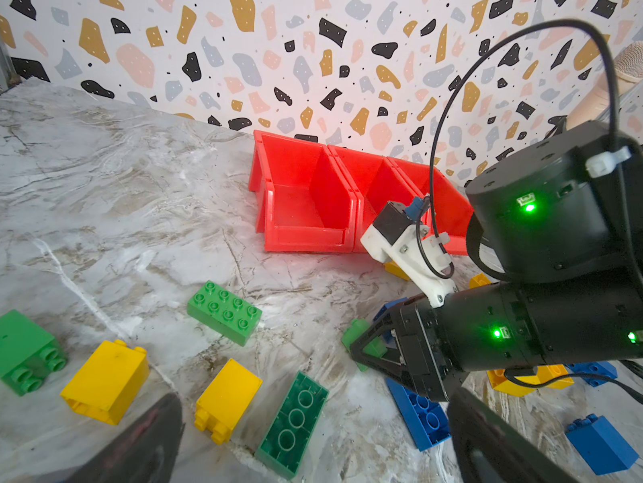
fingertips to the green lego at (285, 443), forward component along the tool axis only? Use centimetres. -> 6.2
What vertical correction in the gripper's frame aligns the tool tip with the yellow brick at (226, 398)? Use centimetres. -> down: 8.9
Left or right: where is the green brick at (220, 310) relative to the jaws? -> left
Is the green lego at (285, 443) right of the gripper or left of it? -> left
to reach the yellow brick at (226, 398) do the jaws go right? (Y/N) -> N
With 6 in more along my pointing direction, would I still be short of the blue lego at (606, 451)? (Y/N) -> N
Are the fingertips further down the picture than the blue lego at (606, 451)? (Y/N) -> N
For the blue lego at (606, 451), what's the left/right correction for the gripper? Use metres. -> right: 0.304
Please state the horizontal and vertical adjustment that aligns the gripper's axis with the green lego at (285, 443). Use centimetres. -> left: 2.0, down: 12.2
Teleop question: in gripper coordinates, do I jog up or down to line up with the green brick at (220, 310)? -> down
